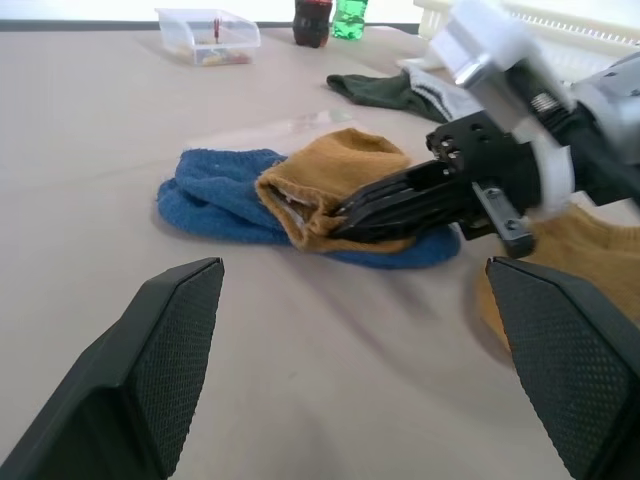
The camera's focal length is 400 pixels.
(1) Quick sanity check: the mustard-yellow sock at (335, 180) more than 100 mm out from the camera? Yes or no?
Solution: Yes.
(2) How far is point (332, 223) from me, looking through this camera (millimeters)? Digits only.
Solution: 221
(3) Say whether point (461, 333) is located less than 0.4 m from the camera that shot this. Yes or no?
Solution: Yes.
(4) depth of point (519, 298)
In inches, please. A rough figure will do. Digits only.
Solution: 4
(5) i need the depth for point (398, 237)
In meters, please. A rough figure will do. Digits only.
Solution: 0.22
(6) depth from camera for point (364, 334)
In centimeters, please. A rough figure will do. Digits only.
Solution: 19
